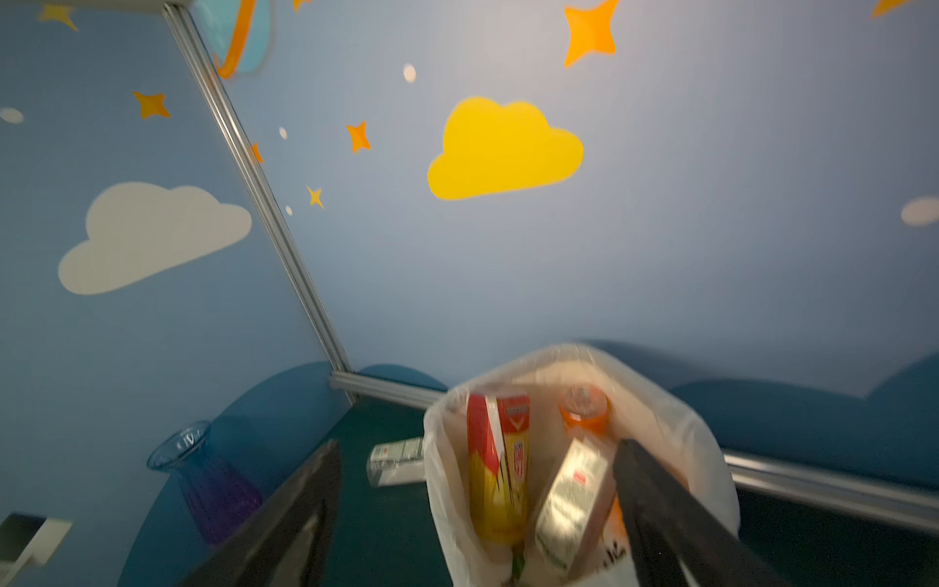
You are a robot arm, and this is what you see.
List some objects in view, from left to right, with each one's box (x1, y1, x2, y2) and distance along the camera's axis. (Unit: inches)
purple glass vase: [147, 421, 263, 546], 25.8 in
white trash bin: [424, 344, 739, 587], 12.1 in
red yellow chip can: [467, 385, 530, 545], 14.4 in

